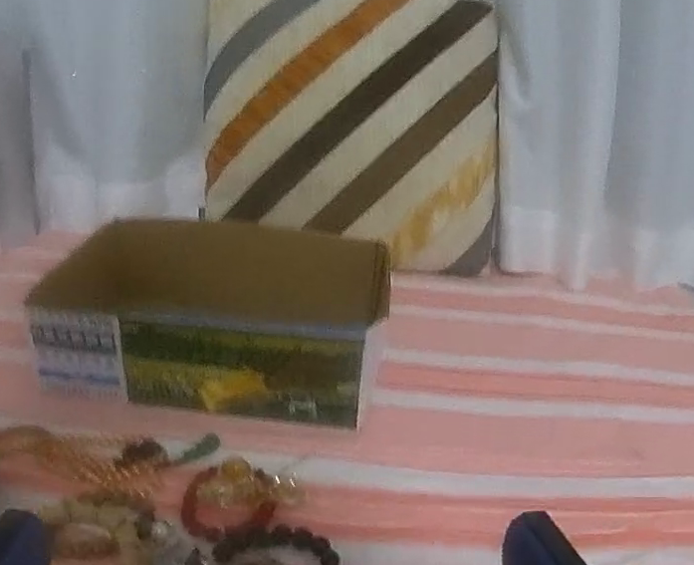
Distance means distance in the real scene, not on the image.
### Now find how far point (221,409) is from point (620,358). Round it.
42 cm.

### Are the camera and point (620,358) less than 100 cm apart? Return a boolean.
True

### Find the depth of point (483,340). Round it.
63 cm.

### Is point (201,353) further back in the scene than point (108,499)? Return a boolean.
True

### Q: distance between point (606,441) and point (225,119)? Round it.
58 cm.

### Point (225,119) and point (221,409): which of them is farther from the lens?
Point (225,119).

